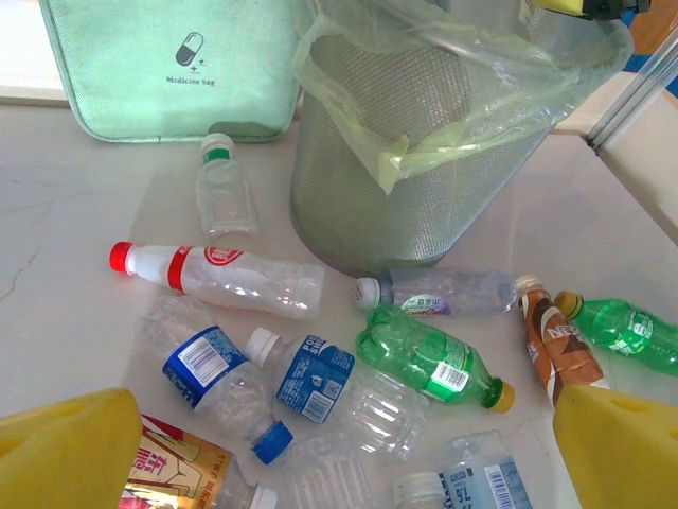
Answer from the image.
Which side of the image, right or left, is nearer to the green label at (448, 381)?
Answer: Right
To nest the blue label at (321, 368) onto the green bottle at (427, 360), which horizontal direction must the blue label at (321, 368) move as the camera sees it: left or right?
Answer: Right
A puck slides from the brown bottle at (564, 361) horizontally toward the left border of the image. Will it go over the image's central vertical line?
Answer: Yes
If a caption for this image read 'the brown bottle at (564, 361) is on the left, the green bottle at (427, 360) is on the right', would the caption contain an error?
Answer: Yes
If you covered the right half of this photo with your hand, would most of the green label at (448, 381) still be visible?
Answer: No
